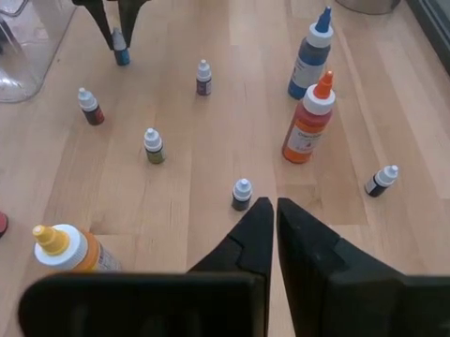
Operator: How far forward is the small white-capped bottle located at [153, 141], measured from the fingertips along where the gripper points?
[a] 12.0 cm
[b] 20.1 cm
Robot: b
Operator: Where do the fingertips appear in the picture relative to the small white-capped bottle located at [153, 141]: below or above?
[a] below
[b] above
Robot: a
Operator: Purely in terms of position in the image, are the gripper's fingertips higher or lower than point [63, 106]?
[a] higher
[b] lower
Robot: b
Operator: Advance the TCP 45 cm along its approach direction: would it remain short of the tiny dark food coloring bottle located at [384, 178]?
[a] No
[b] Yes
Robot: a
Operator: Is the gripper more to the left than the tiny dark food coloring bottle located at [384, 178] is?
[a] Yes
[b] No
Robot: a
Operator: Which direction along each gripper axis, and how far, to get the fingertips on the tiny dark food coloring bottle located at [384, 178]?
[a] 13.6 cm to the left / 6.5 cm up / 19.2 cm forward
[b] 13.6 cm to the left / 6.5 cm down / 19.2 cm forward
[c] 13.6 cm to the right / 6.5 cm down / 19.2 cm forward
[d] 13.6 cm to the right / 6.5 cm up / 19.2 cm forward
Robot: c
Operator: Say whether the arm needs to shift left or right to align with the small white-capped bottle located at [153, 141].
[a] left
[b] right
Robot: a
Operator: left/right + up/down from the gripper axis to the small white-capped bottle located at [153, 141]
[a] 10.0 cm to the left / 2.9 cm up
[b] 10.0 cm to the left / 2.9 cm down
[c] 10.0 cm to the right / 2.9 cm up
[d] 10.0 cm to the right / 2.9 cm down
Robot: b
